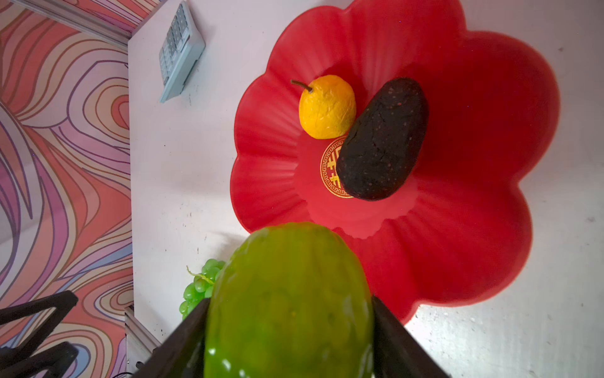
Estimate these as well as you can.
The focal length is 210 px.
[request] Compared to the spot at pixel [294, 79], how much farther from the lens is the spot at pixel [83, 249]?
[reply] Something like 336 mm.
[request] Compared to the spot at pixel [439, 140], how much farther from the lens is the spot at pixel [131, 253]?
[reply] Something like 474 mm.
[request] Compared to the spot at pixel [457, 60], how much farther from the lens is the spot at pixel [144, 69]?
[reply] Something like 370 mm.
[request] How far is the spot at pixel [434, 65] from me, looking through this camera?
[reply] The camera is 150 mm from the spot at pixel [434, 65].
[request] What distance is there between the spot at pixel [294, 79] and the spot at pixel [439, 140]?
[reply] approx 142 mm
[request] Work out how far the spot at pixel [131, 253] is from the spot at pixel [434, 65].
[reply] Somewhere around 809 mm.
